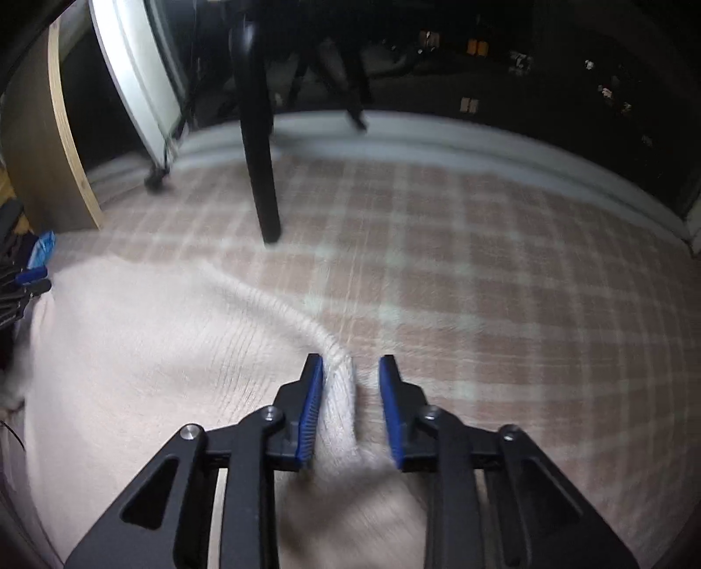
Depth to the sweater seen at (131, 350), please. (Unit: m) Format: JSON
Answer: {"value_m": 0.149}
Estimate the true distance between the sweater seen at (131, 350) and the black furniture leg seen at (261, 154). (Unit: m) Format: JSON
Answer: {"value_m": 0.172}
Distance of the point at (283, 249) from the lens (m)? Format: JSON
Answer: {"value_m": 0.194}
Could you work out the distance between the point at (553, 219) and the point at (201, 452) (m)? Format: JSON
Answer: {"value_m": 0.292}
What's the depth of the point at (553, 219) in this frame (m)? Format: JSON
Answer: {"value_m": 0.194}
